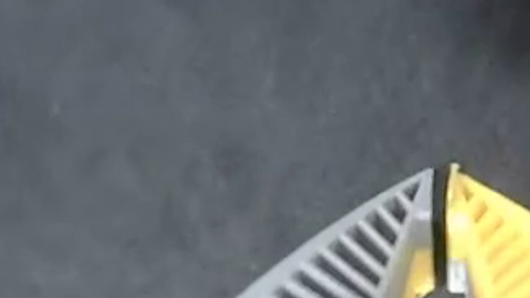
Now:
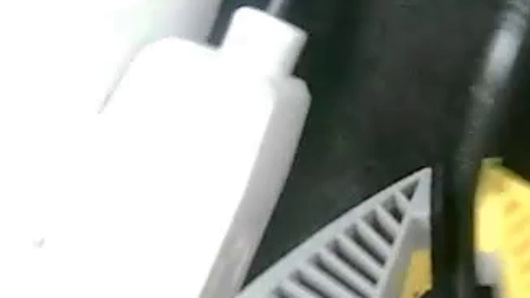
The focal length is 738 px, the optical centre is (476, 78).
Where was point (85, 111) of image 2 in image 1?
out of view
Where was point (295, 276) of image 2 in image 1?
on the gripper
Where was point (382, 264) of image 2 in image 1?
on the gripper
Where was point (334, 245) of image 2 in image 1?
on the gripper
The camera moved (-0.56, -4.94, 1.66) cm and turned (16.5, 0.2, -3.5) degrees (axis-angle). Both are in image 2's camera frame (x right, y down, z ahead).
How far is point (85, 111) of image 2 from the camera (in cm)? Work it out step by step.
In image 1: out of view, so can't triangulate
Estimated depth: about 9.6 cm
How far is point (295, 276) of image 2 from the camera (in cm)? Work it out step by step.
In image 1: it moves with the camera, so can't triangulate
Estimated depth: about 9.7 cm
